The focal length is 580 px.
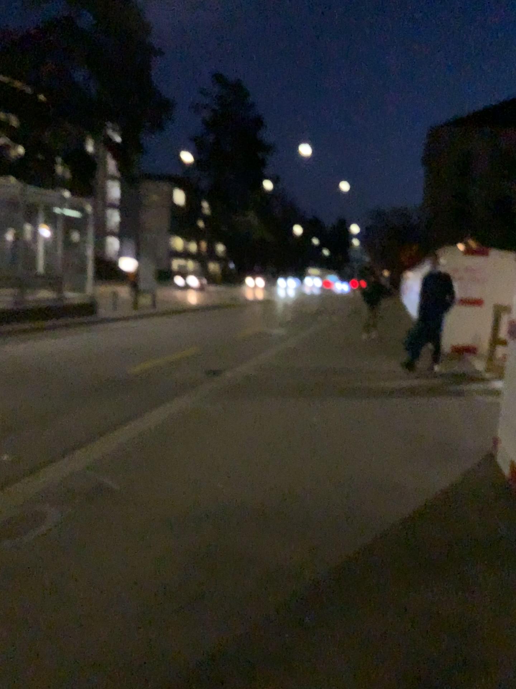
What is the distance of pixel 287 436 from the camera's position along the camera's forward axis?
16.4 feet

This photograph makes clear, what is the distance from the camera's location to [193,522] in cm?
313

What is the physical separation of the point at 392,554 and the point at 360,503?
2.16 feet

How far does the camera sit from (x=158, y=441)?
183 inches

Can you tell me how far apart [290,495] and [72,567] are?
4.76ft

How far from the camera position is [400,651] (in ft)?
6.95

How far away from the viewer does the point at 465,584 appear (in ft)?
8.57

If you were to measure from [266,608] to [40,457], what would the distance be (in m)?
2.47

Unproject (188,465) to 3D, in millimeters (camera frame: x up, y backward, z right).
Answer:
(-905, -4070, -485)

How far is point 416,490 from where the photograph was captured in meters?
3.81

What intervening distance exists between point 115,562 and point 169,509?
67cm

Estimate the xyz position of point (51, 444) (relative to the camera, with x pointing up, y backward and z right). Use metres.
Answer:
(-0.84, -4.56, -1.62)

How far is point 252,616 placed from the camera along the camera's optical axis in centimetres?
228

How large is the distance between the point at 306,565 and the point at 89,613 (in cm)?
100

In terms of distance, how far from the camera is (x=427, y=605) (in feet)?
7.95

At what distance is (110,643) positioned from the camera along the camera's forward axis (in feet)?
6.81

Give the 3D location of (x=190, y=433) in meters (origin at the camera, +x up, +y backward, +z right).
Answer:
(-0.82, -4.93, -0.56)
